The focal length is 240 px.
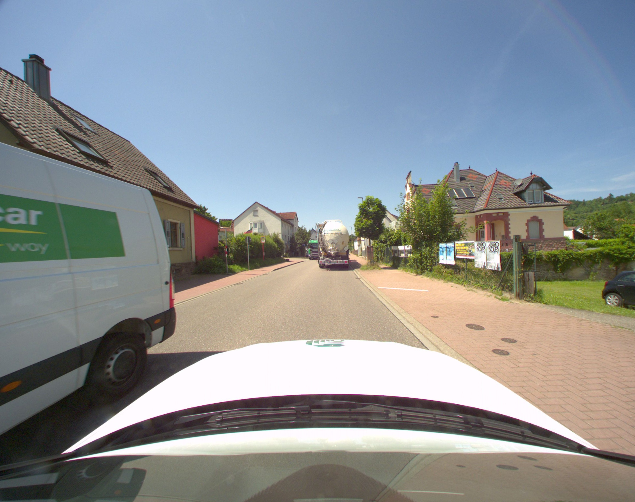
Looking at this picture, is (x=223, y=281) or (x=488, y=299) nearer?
(x=488, y=299)

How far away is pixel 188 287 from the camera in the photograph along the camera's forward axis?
3.90 m

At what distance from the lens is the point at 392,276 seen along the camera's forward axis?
1251cm

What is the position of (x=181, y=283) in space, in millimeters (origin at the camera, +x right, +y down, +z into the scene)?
(-2189, 523, 3693)

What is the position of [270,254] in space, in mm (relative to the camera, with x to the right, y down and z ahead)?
(-6276, 595, 29025)

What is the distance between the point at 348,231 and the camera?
18045 mm

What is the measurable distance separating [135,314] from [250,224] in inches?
1988

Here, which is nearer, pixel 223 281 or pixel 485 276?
pixel 485 276

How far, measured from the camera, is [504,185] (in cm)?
2978

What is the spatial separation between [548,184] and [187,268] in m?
37.3

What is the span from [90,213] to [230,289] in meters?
8.68

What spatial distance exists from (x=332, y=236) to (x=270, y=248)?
1319 centimetres

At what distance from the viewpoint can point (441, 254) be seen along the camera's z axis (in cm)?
1036

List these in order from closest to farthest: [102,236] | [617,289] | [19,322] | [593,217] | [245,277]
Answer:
[19,322], [102,236], [617,289], [245,277], [593,217]

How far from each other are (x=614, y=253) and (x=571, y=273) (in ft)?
11.3

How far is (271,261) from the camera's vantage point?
27.0 metres

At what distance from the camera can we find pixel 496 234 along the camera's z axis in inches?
1189

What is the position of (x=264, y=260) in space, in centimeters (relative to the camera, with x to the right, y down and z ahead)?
(-601, 116, 2500)

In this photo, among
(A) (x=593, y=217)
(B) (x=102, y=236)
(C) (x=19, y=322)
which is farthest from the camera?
(A) (x=593, y=217)

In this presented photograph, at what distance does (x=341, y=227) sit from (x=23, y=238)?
1654cm

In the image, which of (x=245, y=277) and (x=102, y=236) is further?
(x=245, y=277)

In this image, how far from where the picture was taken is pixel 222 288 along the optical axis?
11003mm

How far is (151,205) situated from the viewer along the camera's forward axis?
3323 millimetres
